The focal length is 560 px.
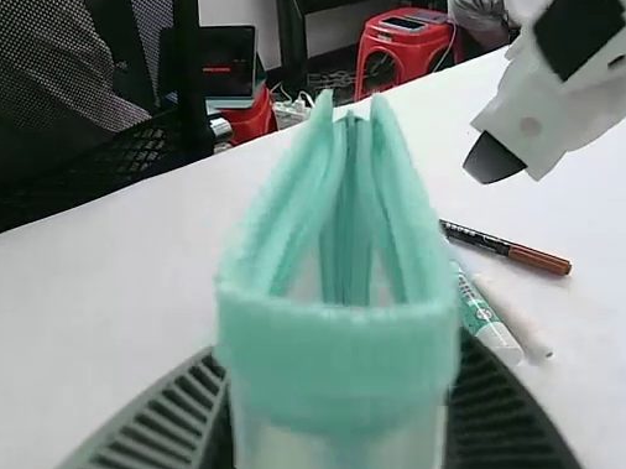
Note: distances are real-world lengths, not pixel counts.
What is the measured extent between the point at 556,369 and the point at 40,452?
293mm

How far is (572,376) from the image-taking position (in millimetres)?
334

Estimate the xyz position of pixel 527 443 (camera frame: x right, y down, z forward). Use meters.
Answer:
(0.033, 0.032, 0.089)

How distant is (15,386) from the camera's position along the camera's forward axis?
32.8 cm

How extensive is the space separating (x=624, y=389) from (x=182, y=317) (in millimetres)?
263

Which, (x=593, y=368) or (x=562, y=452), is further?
(x=593, y=368)

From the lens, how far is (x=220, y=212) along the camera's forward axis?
44.2 cm

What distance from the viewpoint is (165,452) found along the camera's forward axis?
8.9 cm

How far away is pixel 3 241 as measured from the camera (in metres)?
0.453

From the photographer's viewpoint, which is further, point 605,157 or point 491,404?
point 605,157

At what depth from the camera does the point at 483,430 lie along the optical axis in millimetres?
93

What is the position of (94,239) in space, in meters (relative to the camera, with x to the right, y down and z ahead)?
(-0.173, 0.004, 0.436)

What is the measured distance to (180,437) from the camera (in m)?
0.093

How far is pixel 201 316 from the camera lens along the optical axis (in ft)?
1.156

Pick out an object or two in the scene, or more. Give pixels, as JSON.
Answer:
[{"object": "mint pouch", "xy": [340, 303]}]

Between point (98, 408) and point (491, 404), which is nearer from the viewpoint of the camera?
point (491, 404)

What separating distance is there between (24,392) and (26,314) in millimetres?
72

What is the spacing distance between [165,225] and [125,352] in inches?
5.01
